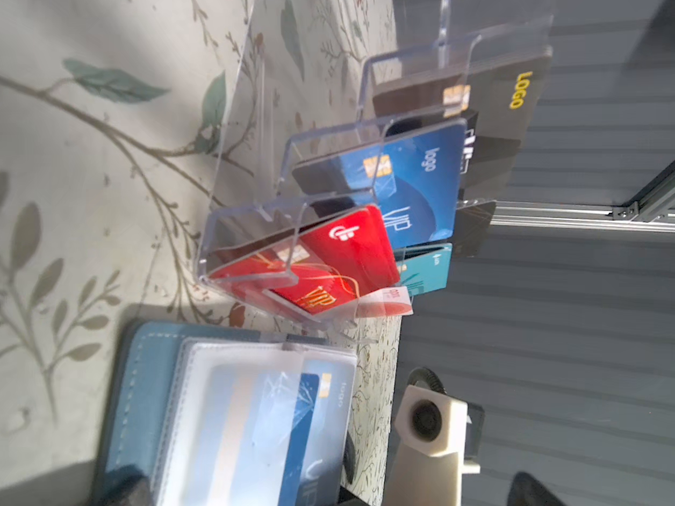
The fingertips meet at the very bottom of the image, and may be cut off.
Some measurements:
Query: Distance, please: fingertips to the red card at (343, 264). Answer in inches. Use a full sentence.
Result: The red card at (343, 264) sits 2.9 inches from the gripper's fingertips.
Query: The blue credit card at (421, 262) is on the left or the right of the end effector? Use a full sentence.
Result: Compared with the jaws, the blue credit card at (421, 262) is off to the right.
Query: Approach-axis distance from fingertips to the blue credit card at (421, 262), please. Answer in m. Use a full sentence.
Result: The forward distance from the fingertips along the tool axis to the blue credit card at (421, 262) is 0.131 meters.
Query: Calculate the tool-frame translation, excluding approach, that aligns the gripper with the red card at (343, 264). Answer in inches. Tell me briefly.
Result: You'd move 0.3 inches right and 1.3 inches up.
